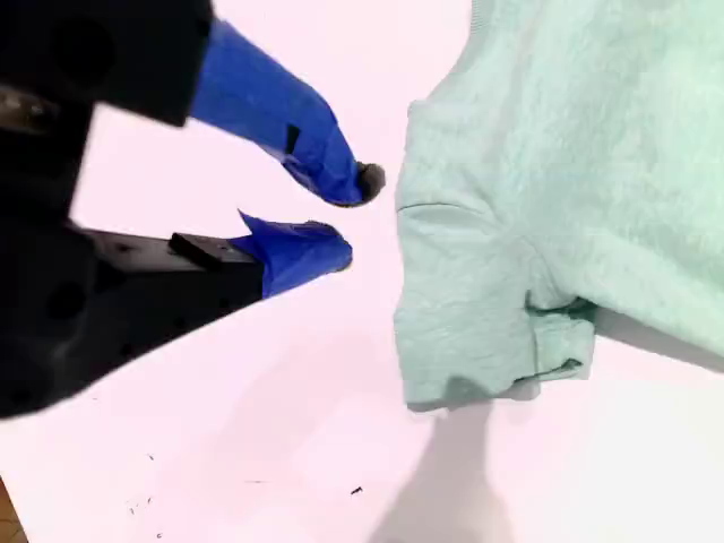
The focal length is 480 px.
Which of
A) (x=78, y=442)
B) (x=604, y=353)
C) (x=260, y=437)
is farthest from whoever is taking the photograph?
(x=78, y=442)

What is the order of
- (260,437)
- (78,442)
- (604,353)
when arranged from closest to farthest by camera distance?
(604,353), (260,437), (78,442)

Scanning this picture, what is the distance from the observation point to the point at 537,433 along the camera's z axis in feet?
0.492

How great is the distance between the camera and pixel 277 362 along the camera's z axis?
0.223 m

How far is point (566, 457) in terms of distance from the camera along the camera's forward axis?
0.143 meters

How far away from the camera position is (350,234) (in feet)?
0.743

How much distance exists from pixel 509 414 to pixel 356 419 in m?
0.060

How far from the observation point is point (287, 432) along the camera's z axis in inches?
7.98

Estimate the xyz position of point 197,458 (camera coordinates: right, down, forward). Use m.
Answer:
(-0.087, 0.099, 0.227)

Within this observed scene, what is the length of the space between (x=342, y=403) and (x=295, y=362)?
35 mm

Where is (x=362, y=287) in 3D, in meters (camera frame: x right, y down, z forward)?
(-0.011, 0.013, 0.210)

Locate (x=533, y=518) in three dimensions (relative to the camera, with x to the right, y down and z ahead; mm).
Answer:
(42, 81, 142)

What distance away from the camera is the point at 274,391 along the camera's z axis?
0.216 m

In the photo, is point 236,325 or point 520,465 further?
point 236,325

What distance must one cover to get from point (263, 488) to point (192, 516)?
0.138ft

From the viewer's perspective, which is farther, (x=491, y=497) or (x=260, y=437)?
(x=260, y=437)

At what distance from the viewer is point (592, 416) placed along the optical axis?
0.143m

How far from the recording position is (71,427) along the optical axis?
0.305 meters

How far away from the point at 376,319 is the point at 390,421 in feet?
0.144

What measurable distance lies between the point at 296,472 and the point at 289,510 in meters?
0.014

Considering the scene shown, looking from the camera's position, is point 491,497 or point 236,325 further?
point 236,325

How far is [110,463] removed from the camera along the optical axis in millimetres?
265
